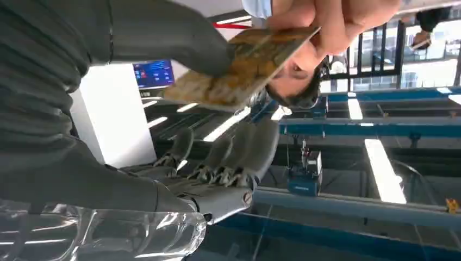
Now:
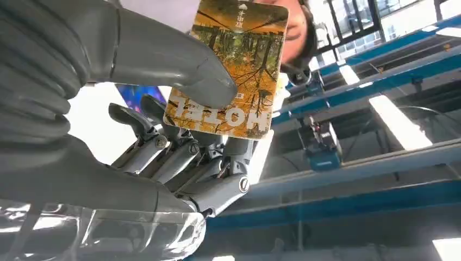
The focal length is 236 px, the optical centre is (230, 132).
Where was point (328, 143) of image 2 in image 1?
[311, 170]
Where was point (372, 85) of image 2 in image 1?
[372, 126]
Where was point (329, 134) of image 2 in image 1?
[315, 163]
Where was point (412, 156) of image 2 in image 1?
[385, 208]
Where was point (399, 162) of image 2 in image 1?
[371, 209]
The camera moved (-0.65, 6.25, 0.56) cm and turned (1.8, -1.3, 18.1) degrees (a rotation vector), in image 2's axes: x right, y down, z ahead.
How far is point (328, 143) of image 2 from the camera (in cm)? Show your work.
Same point in image 1: (311, 170)
Lens distortion: small
Without the rotation = (311, 170) rotated by (-1.8, 1.3, -18.1) degrees = (326, 150)
Shift in y = 150 - 143 = 7 px, too small to triangulate
Depth ≈ 202.8 cm
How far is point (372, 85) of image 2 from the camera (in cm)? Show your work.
Same point in image 1: (372, 126)
Lens distortion: small
Without the rotation = (372, 126) rotated by (-1.8, 1.3, -18.1) degrees = (371, 88)
Shift in y = 88 - 85 = 3 px, too small to triangulate
Depth ≈ 375.2 cm
